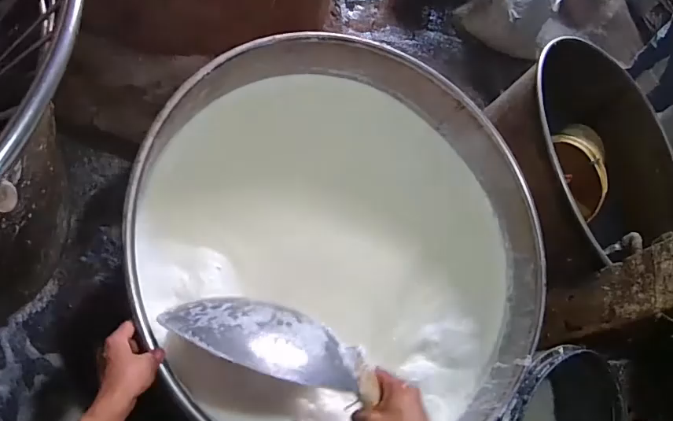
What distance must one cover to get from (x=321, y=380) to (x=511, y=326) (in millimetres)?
531

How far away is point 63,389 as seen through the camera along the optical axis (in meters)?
1.088

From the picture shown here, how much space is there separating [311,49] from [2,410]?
1205mm

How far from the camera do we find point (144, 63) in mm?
1315

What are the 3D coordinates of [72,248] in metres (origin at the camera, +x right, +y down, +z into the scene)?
(-0.741, 0.129, 1.238)

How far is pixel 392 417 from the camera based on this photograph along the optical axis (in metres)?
0.502

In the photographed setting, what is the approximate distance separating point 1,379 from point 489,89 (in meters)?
2.052

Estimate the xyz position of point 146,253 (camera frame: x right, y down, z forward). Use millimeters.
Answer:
(-294, 73, 720)

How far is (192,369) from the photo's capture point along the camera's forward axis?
2.235 feet

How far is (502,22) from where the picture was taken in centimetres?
216.6

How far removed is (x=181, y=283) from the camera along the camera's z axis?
729mm

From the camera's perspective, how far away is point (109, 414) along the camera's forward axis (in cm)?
44.6

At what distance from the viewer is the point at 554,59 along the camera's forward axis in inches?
96.83

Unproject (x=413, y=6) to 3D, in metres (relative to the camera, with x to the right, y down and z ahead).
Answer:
(0.407, -0.942, 2.161)

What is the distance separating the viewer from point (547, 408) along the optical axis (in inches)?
39.69
